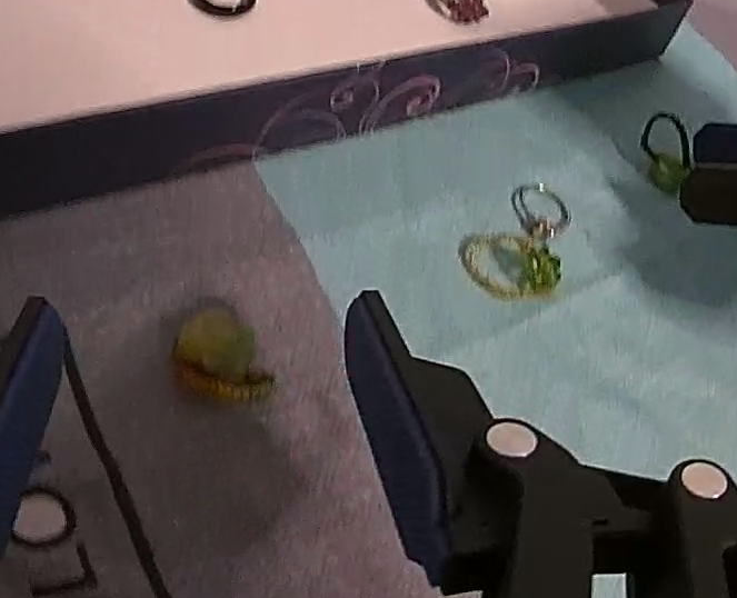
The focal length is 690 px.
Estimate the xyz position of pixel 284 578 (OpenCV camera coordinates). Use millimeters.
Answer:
(-14, 58, 132)

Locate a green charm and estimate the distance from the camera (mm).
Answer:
(514, 265), 192 mm

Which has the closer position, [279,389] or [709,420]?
[279,389]

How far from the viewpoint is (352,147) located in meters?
0.20

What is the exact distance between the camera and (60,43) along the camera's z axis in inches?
7.31

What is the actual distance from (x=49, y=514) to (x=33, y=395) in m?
0.04

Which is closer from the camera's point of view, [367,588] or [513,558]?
[513,558]

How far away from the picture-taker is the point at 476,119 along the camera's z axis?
220mm

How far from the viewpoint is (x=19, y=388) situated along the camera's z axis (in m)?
0.09

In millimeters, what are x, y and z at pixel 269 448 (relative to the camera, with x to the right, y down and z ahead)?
(-20, 33, 146)

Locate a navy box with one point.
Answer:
(308, 109)

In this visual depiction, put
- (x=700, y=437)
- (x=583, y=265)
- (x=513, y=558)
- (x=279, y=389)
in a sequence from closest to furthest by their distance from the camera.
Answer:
(x=513, y=558)
(x=279, y=389)
(x=700, y=437)
(x=583, y=265)

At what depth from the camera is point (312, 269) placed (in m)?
0.17

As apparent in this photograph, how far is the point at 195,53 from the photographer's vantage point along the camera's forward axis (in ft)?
0.65

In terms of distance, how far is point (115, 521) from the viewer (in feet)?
0.42

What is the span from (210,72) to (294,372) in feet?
0.33

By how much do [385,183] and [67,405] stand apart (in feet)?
0.35

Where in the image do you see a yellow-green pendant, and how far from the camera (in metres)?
(219, 359), 0.146 metres

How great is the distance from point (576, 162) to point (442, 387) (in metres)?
0.15

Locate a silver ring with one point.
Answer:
(541, 209)

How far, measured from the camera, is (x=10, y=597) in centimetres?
11.2
